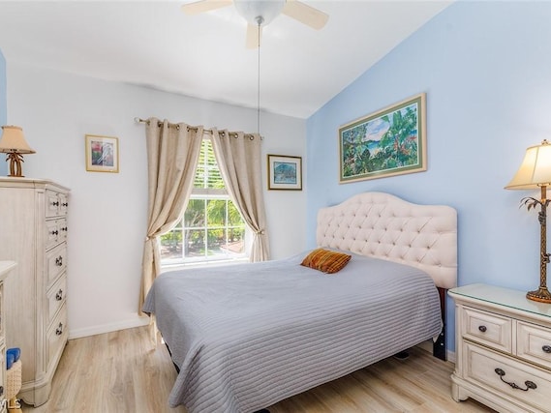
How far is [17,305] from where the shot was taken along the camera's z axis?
62.2 inches

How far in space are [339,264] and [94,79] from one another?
121 inches

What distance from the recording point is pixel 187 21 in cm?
218

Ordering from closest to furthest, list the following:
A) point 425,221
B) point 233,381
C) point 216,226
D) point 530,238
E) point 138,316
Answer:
point 233,381
point 530,238
point 425,221
point 138,316
point 216,226

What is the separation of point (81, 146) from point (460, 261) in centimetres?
365

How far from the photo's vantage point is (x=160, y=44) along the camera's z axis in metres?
2.38

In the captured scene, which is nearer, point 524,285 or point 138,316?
point 524,285

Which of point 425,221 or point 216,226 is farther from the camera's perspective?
point 216,226

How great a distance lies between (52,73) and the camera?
2.59m

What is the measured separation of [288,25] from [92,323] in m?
3.39

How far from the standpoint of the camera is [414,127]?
103 inches

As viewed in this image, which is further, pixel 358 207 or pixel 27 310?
pixel 358 207

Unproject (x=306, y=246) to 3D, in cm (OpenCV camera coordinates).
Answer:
(45, 59, 414)

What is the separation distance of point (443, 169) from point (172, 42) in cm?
258

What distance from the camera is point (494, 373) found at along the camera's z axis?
169 centimetres

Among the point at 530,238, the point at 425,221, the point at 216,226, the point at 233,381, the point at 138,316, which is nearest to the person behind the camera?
the point at 233,381

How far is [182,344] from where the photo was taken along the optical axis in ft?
4.84

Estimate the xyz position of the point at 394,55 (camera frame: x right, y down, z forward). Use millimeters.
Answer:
(1179, -1505, 2805)

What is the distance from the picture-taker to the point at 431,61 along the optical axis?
2.49 meters

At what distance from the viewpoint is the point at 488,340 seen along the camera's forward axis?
173cm

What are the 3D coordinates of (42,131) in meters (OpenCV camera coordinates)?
(-2.26, -0.73, 2.55)

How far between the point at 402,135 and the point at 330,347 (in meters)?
2.09

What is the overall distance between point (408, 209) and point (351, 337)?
1375 mm
